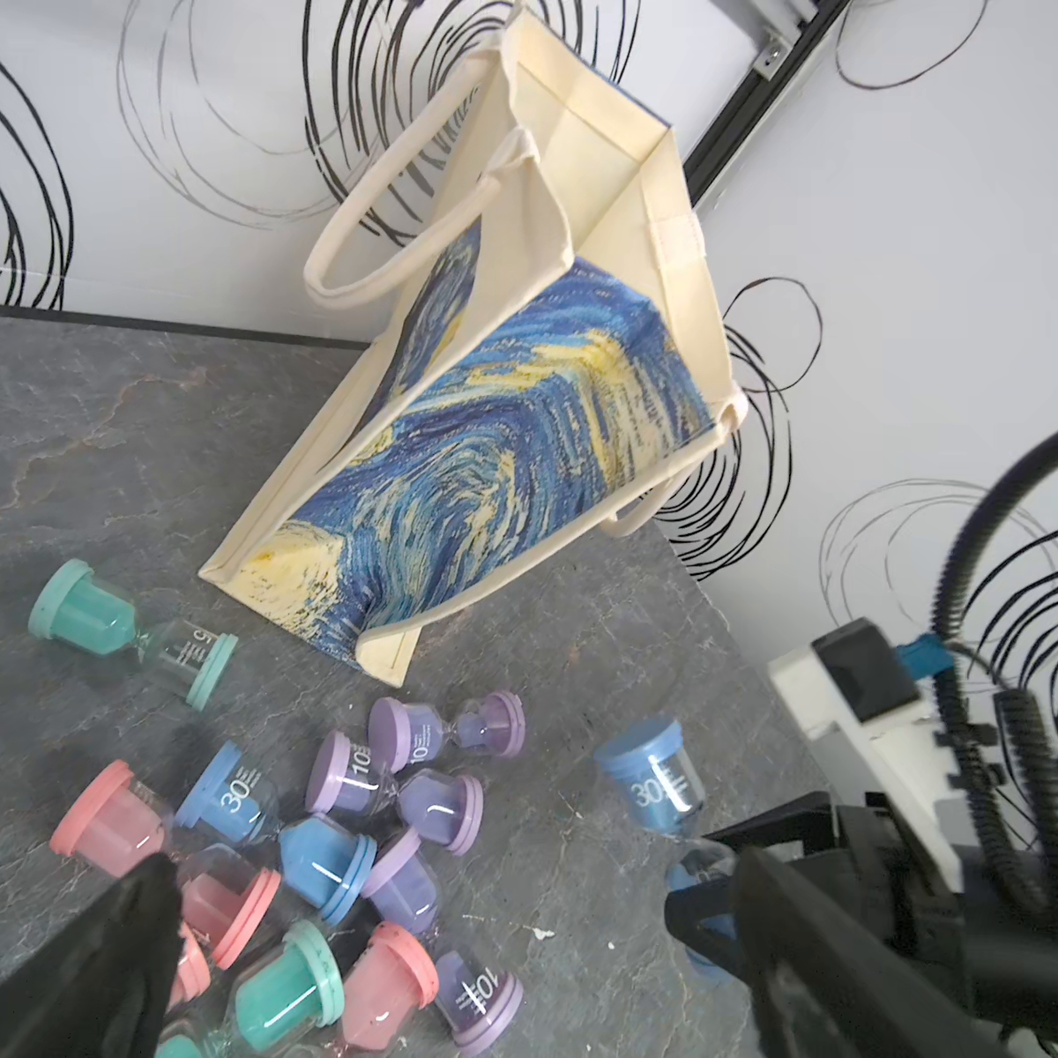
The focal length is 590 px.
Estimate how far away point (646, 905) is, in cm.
43.1
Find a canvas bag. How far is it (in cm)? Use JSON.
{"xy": [539, 398], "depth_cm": 31.9}
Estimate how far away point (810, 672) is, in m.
0.248
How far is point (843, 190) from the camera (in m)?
0.607
